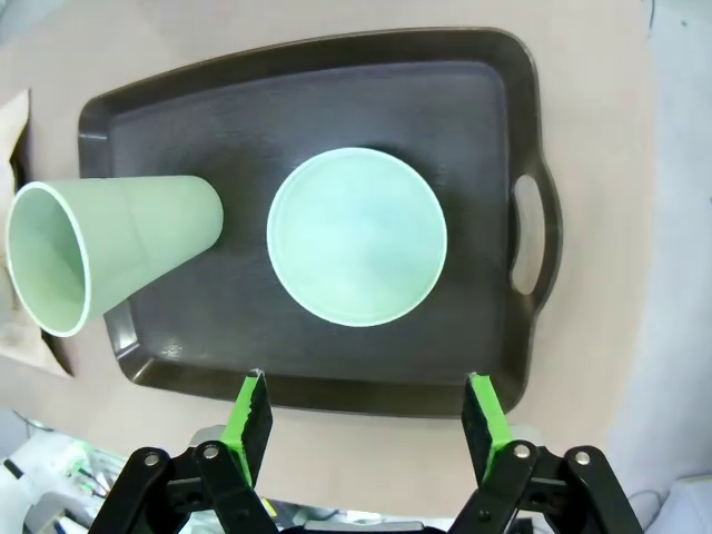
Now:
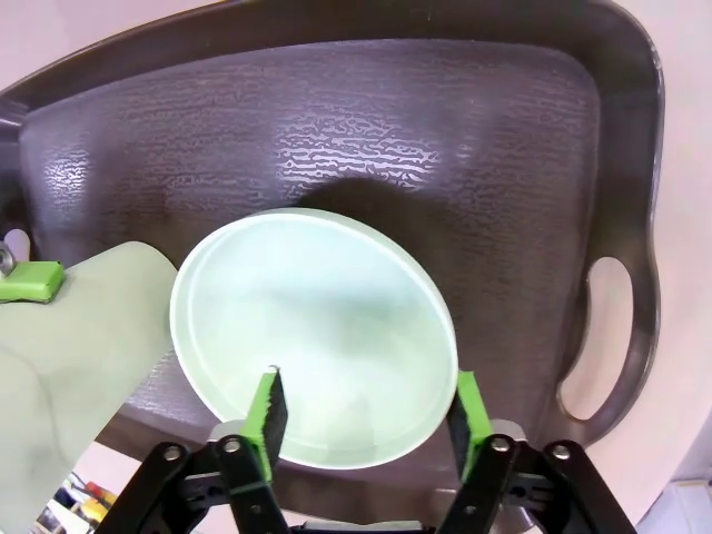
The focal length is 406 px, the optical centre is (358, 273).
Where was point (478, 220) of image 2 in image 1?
[439, 162]
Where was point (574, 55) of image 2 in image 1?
[485, 60]
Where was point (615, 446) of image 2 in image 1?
[570, 334]
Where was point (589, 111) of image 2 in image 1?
[498, 92]
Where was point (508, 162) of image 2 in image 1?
[453, 126]
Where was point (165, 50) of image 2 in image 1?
[245, 69]
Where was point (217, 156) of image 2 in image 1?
[277, 135]
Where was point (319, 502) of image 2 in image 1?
[344, 401]
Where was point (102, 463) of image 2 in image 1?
[144, 426]
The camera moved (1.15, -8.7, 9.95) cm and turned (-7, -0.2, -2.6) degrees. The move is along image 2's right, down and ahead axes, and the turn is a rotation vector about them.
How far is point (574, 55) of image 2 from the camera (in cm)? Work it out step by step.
Same point in image 1: (485, 60)
Lens distortion: too large to triangulate
Depth by eye ≈ 12.7 cm
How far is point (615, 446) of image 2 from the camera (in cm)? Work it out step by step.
Same point in image 1: (570, 334)
Lens distortion: too large to triangulate
Depth by eye ≈ 20.0 cm
